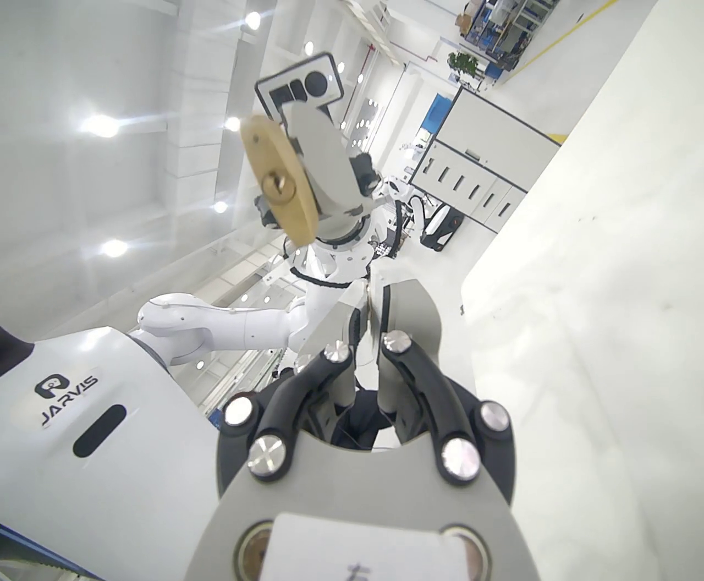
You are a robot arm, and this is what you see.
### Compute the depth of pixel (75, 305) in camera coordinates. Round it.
2.9 m

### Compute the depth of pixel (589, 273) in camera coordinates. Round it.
0.3 m

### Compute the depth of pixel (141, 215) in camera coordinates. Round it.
3.2 m

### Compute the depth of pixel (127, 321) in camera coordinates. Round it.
3.7 m

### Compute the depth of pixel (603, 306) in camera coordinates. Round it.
0.2 m

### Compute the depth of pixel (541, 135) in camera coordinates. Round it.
1.8 m

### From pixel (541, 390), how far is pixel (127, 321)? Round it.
5.0 m

